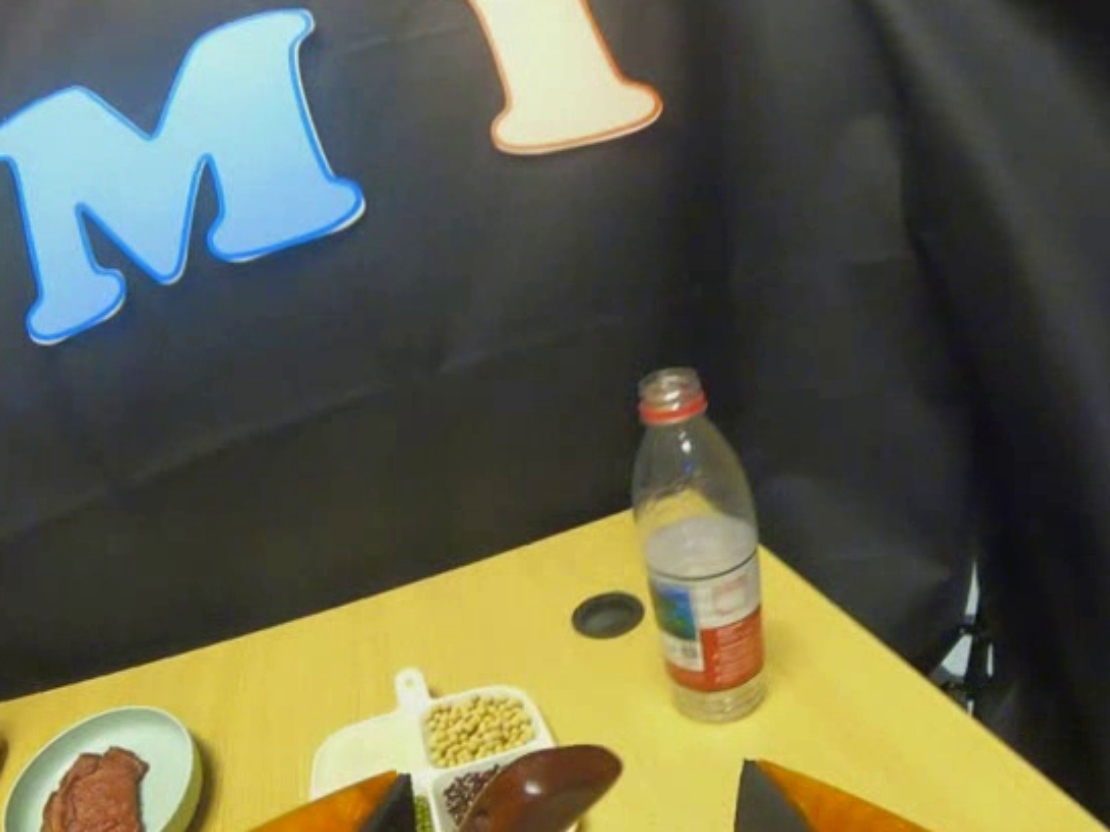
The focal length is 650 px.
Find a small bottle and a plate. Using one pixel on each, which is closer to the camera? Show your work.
Small bottle: pixel (690, 487), depth: about 28.6 cm
Plate: pixel (139, 731), depth: about 40.4 cm
Depths: 28.6 < 40.4
Closer to the camera: small bottle
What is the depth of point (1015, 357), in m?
0.48
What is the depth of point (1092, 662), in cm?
46.0
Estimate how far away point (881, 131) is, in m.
0.49
